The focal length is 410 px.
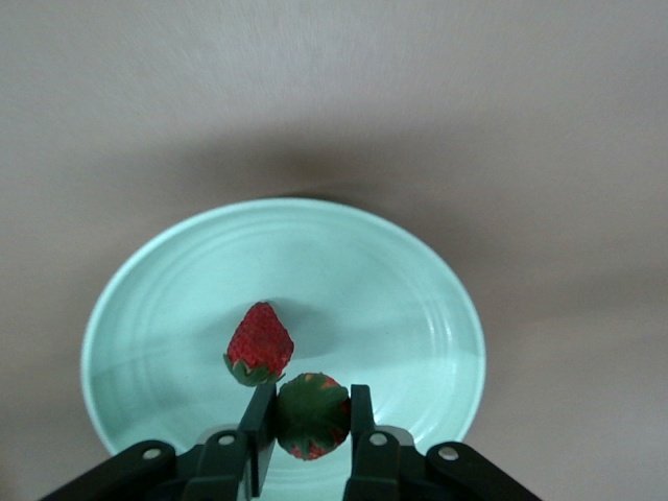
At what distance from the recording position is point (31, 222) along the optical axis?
188 millimetres

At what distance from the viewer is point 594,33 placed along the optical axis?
0.178 m

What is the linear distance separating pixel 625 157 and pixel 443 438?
6.87 inches

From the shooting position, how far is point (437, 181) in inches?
7.71

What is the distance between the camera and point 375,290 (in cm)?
20.8

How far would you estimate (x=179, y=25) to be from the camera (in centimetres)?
16.4

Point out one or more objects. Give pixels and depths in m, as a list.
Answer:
- plate [365,271]: 0.203 m
- strawberry [310,415]: 0.140 m

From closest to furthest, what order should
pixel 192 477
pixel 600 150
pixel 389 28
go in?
1. pixel 192 477
2. pixel 389 28
3. pixel 600 150

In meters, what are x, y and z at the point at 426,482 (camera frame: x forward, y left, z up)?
(0.106, -0.023, -0.060)

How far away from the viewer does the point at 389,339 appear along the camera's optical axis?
21.9 centimetres

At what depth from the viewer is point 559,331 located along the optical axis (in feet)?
0.763

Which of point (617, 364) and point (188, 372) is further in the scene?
point (617, 364)

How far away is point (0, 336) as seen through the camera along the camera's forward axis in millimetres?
207

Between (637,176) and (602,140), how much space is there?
0.029m

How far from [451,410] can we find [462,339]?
0.145ft

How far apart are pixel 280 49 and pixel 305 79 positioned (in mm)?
16

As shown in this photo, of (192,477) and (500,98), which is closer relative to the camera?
(192,477)

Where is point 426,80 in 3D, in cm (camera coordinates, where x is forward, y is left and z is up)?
(17.9, -4.0, 7.8)
